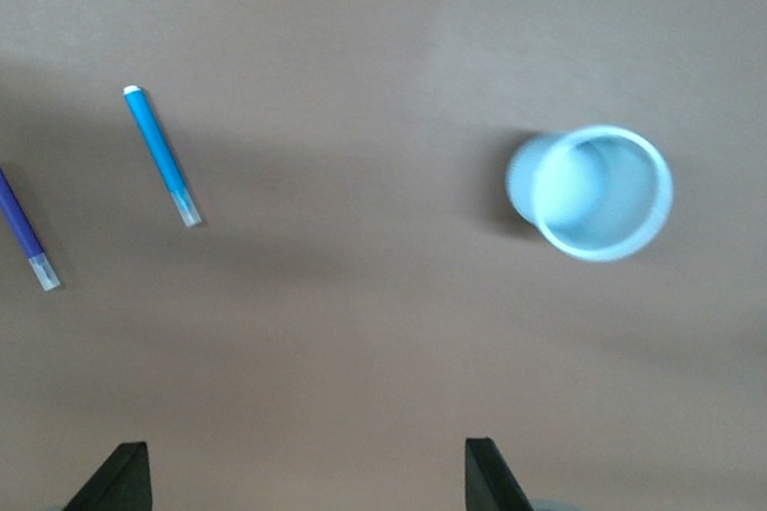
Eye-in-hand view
Question: With the origin at the blue cup seen at (593,185) and x increasing to the right in the image, is the blue marker seen at (136,98)'s x coordinate negative or positive?
Answer: negative

Question: If someone behind the camera can't find the blue marker seen at (136,98), should I say check to the right or left of the blue cup seen at (593,185)?
Answer: left

Question: After mirroring the image top-to-bottom, which would appear higher, the blue marker seen at (136,98) or the blue cup seen at (593,185)?
Answer: the blue cup

